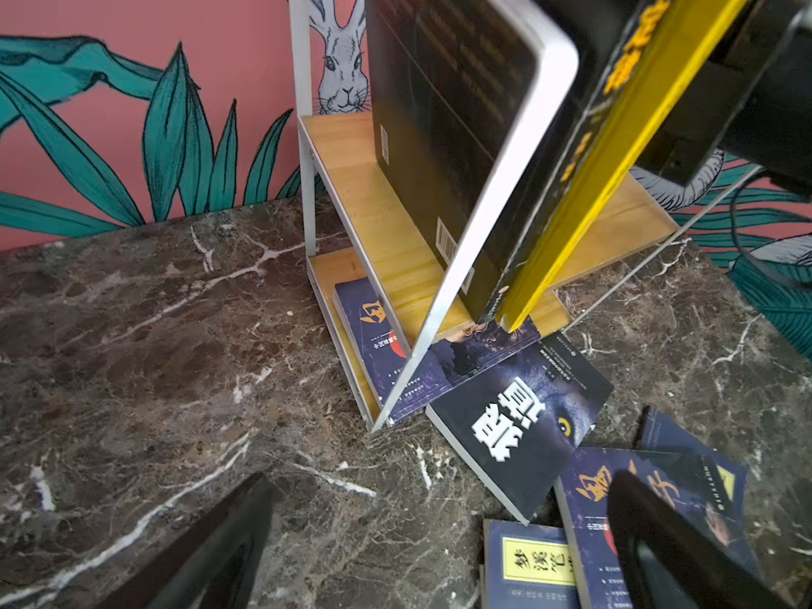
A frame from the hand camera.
Question: Would shifting the gripper slightly rightward, as seen by the camera, bring it nearer to the dark-covered book located at <516, 419>?
Answer: yes

Question: A laser rangefinder at the camera fires one pulse that strikes both the black-backed book located at <452, 66> and the dark-covered book located at <516, 419>. Does the reflection off the black-backed book located at <452, 66> come back later?
Answer: no

